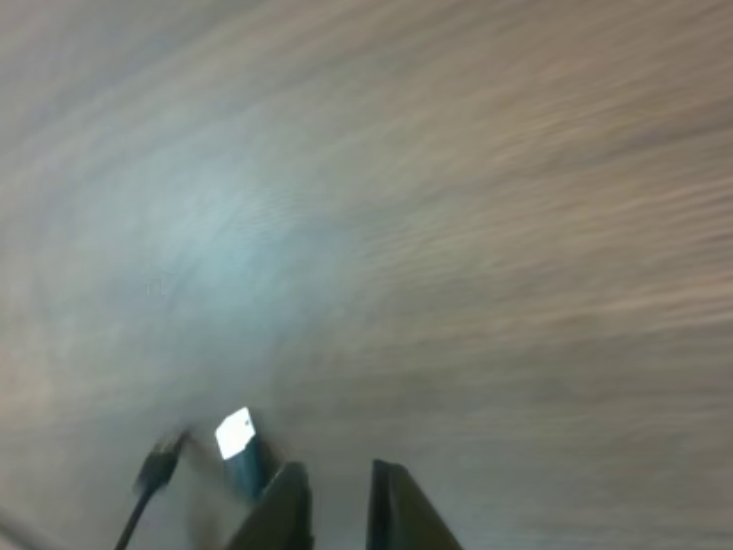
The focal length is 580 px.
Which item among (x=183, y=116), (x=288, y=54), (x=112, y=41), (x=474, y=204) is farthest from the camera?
(x=112, y=41)

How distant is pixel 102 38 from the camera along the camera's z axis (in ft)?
0.91

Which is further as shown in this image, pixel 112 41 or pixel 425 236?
pixel 112 41

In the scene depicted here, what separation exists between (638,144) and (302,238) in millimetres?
118

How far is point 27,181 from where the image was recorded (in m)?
0.30

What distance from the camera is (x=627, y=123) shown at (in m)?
0.17

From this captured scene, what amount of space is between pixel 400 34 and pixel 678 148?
3.91 inches

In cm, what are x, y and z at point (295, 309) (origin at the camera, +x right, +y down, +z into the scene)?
(-2.7, 1.3, 22.2)

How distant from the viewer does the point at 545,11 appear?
182 mm

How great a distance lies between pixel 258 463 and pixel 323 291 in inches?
2.96

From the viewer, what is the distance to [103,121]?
27.5 centimetres

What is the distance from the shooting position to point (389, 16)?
0.21 m

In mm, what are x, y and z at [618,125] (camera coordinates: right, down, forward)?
(74, -44, 172)

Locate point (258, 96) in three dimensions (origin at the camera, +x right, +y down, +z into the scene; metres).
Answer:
(-0.044, -0.072, 0.233)

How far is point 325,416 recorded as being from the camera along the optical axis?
0.702 ft

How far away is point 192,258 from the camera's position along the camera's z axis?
0.809ft

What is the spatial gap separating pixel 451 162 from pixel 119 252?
164mm

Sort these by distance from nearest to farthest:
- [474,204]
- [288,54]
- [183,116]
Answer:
[474,204]
[288,54]
[183,116]

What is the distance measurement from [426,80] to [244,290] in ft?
0.35

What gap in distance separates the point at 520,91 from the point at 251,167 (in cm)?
10.8

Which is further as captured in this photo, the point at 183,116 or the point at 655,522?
the point at 183,116

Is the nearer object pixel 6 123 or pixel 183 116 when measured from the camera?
pixel 183 116

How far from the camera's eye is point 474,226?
191 mm
